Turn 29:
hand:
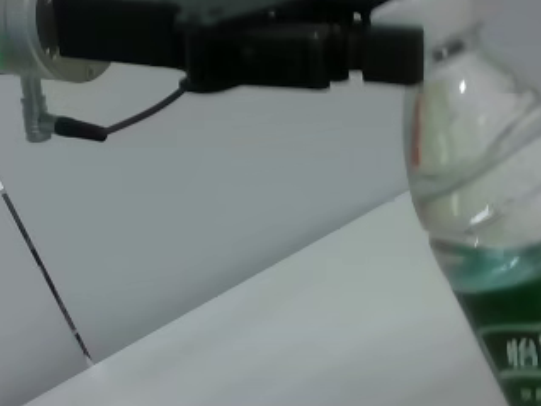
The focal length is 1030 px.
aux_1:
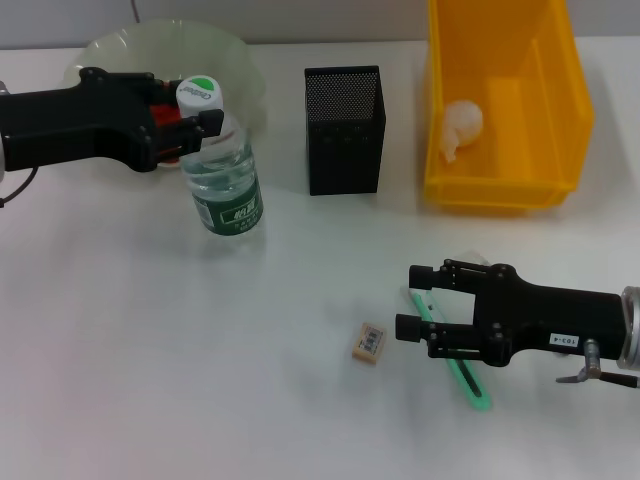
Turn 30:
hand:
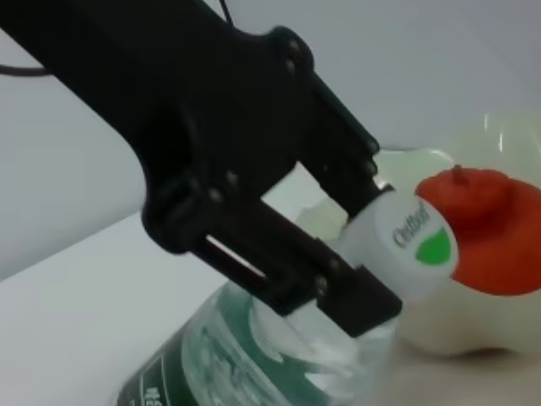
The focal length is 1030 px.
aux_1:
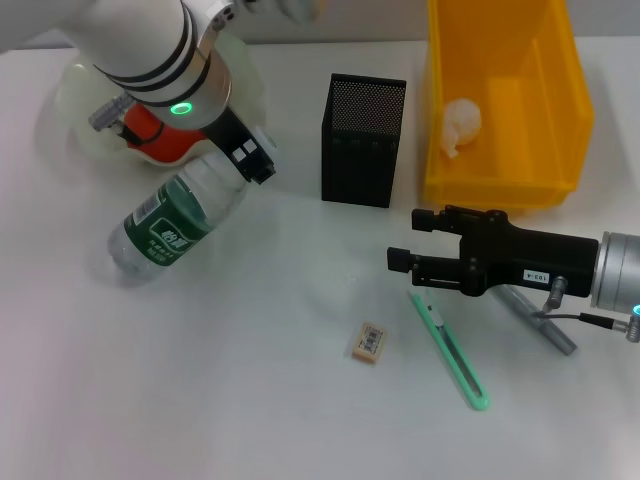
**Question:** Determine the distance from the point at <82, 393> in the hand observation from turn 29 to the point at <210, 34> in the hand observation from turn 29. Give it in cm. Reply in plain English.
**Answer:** Roughly 51 centimetres in a straight line.

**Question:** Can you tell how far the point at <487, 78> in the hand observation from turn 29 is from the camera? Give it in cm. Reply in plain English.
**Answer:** Its depth is about 33 centimetres.

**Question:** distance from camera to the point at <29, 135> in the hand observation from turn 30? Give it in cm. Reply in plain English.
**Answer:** About 84 centimetres from the camera.

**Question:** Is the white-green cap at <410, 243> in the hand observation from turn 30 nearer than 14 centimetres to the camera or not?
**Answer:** Nope

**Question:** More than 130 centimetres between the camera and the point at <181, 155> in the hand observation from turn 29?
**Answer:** Nope

